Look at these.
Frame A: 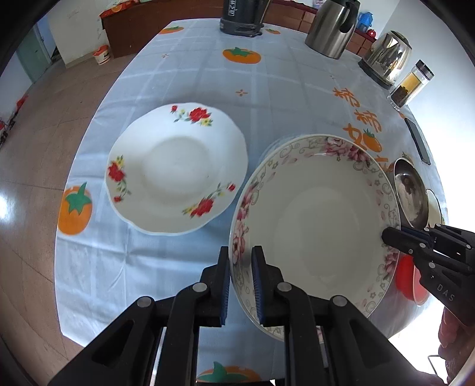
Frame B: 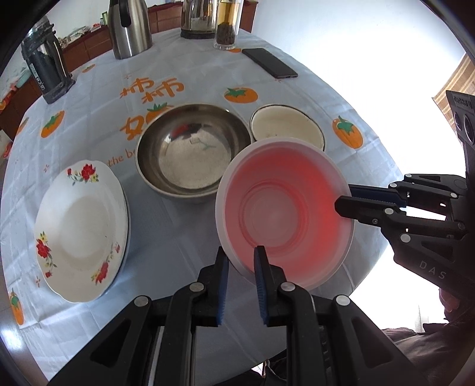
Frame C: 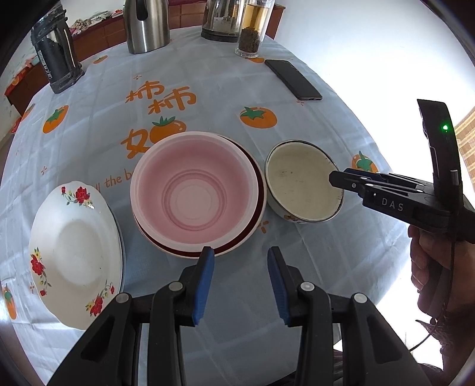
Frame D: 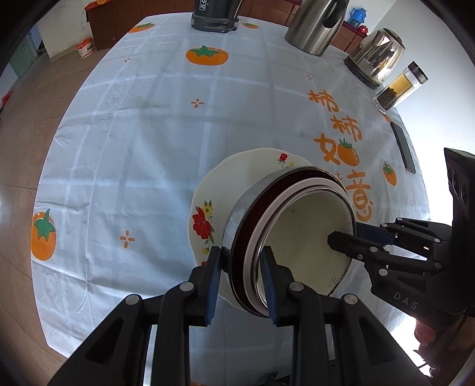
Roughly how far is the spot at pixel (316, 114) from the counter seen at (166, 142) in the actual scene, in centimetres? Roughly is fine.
They're about 27 cm apart.
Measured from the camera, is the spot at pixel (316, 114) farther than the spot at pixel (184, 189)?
yes
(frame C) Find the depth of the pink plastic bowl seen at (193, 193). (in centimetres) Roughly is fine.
It's roughly 20 cm from the lens.
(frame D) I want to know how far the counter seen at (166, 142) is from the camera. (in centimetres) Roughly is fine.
That's 22 cm.
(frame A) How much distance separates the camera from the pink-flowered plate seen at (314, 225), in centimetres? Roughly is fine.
15 cm or so.
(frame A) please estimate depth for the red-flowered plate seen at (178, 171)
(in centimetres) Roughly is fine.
Its depth is about 22 cm.
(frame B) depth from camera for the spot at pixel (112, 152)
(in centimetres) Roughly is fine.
It's roughly 23 cm from the lens.
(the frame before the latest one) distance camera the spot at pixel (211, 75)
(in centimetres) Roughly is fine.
Close to 30 cm.
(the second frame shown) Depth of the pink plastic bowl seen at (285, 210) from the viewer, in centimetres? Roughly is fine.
About 18 cm.
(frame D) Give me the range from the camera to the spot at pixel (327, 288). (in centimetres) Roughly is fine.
14 cm.
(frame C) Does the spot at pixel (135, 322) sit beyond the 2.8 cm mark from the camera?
yes
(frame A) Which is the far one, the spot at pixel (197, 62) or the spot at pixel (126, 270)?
The spot at pixel (197, 62) is further away.
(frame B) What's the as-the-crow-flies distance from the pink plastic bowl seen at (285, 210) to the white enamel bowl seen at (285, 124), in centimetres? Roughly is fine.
roughly 16 cm
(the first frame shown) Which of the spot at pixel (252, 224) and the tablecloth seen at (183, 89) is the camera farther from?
The tablecloth seen at (183, 89) is more distant.
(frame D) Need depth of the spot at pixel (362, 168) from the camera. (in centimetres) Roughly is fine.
Its depth is about 28 cm.
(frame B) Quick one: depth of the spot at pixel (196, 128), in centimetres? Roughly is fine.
Approximately 21 cm.
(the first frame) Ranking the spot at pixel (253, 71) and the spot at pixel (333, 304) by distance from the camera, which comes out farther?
The spot at pixel (253, 71) is further.
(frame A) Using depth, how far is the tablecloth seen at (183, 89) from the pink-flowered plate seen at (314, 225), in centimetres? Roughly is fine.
Best guess: 30 cm.
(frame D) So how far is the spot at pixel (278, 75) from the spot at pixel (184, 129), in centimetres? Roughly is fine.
That's roughly 23 cm.
